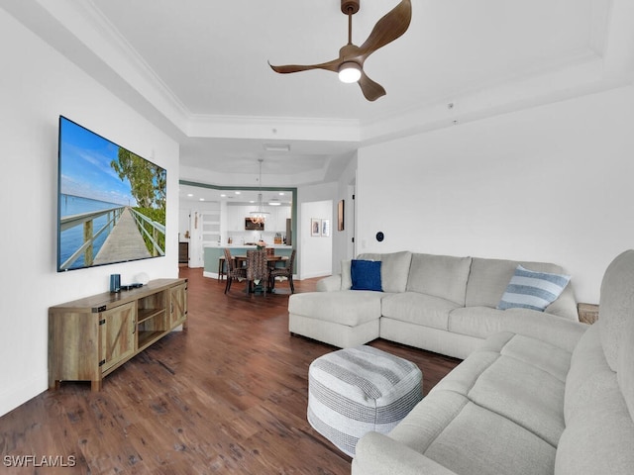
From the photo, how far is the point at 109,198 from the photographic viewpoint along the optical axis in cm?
284

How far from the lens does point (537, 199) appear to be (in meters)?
3.37

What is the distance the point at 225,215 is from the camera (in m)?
10.2

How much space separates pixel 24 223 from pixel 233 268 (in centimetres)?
434

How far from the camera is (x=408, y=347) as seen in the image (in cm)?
330

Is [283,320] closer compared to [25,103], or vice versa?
[25,103]

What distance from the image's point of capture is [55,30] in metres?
2.16

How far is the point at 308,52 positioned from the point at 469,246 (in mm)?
2849

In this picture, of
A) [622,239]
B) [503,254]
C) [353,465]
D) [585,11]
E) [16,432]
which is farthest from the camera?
[503,254]

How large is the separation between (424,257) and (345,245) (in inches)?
107

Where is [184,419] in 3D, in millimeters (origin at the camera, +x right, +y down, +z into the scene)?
(-836, 1150, 1955)

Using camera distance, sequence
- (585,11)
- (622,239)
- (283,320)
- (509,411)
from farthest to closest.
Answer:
(283,320) > (622,239) > (585,11) > (509,411)

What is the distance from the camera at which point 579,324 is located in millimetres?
2105

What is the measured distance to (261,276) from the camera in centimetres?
592

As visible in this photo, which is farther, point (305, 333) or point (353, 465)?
point (305, 333)

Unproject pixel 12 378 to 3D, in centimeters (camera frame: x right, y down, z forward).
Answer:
(-202, 94, 205)

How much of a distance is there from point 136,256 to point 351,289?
2.51m

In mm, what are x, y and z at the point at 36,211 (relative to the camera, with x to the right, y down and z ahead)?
(-2012, -188, 2215)

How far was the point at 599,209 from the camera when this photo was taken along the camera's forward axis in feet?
9.93

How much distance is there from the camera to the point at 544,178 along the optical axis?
10.9 feet

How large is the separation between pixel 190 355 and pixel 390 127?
3.67m

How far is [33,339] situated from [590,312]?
4492 mm

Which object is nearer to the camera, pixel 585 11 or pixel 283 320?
pixel 585 11
